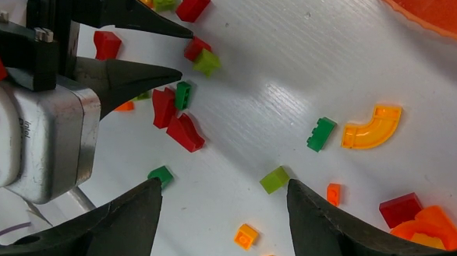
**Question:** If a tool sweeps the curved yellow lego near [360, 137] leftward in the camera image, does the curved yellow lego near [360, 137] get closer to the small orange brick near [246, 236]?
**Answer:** yes

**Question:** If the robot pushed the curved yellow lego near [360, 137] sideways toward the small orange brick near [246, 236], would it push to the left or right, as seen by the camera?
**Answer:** left

